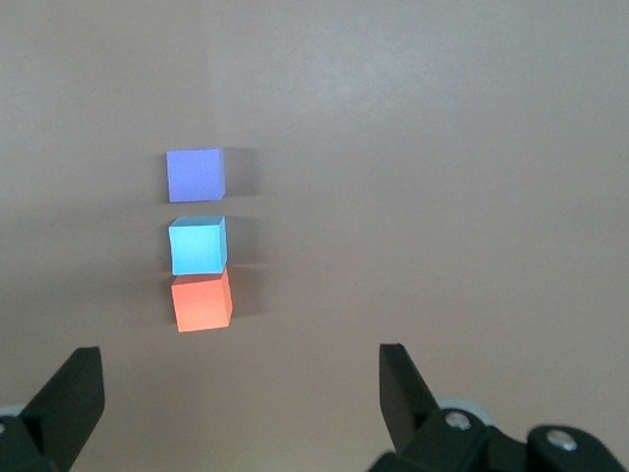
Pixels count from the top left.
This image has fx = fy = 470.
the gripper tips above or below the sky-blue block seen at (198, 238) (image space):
below
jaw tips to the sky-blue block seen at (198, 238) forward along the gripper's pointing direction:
389 mm
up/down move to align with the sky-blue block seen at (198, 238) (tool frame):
down by 51 mm
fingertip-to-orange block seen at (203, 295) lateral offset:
left by 69 mm
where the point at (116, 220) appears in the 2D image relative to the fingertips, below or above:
above
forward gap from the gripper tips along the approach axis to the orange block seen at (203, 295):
390 mm
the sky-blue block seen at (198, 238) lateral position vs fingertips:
left by 73 mm
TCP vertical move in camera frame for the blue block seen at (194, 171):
up
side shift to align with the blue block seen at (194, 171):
left by 75 mm
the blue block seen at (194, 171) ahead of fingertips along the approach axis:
388 mm
